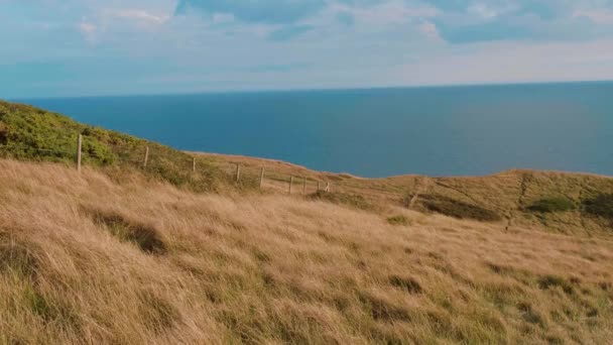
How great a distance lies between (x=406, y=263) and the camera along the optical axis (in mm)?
7535

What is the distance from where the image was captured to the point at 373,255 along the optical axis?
7.93 metres

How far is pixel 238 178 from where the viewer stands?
849 inches

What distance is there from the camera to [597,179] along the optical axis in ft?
211

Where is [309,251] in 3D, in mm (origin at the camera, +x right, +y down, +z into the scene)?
(45, 1403, 7090)

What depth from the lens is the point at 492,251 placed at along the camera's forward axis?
1232 cm

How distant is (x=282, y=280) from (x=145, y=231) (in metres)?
2.58

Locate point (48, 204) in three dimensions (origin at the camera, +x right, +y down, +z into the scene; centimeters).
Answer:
(-438, 54, 679)

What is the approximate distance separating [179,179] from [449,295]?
11.3 metres

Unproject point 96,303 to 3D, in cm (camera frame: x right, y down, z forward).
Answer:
(-198, 123, 377)

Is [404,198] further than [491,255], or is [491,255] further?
[404,198]

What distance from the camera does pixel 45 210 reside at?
643 centimetres

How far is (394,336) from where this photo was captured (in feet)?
14.2

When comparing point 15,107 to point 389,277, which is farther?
point 15,107

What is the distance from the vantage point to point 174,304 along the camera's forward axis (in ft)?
13.2

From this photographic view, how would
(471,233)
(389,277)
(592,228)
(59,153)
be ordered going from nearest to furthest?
(389,277) → (59,153) → (471,233) → (592,228)

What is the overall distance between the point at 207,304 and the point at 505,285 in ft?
18.8

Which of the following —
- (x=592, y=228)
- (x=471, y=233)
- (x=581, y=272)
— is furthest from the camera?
(x=592, y=228)

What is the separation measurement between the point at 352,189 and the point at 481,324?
47.0 m

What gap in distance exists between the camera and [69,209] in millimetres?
6852

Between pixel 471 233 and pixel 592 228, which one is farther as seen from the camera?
pixel 592 228

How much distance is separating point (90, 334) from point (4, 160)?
10219 millimetres

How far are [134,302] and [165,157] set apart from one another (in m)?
17.9
